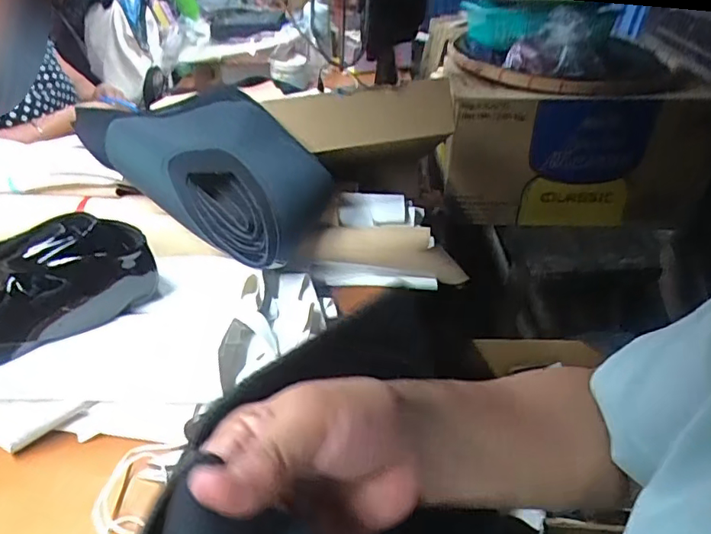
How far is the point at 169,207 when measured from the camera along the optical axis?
54.6 centimetres

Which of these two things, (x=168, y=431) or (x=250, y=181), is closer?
(x=168, y=431)

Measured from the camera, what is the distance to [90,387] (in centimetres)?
48.9

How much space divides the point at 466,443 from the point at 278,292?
326mm

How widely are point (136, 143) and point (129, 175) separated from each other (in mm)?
33

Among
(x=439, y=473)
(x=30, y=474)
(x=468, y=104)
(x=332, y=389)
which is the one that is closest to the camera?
(x=332, y=389)

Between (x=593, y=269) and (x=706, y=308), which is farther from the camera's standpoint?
(x=593, y=269)

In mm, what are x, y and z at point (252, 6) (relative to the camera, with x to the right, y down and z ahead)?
(-283, -720, 1481)

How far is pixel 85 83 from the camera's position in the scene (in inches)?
45.68

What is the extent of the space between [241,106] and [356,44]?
0.683 m

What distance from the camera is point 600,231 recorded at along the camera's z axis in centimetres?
112.5

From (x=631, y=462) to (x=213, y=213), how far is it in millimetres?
405

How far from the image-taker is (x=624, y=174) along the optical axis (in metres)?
1.180

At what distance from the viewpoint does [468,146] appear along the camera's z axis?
40.81 inches

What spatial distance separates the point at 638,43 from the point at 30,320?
1.146 m

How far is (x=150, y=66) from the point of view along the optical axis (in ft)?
4.516

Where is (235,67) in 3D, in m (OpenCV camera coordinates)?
(-0.296, -0.492, 1.322)

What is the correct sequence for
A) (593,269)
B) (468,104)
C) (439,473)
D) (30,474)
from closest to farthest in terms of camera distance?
(439,473), (30,474), (468,104), (593,269)

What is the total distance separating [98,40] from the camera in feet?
4.390

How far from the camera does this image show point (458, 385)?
0.291 meters

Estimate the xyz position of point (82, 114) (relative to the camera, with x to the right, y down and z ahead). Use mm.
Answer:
(-298, -166, 586)

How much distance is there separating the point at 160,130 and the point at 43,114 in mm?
621

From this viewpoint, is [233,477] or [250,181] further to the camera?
[250,181]
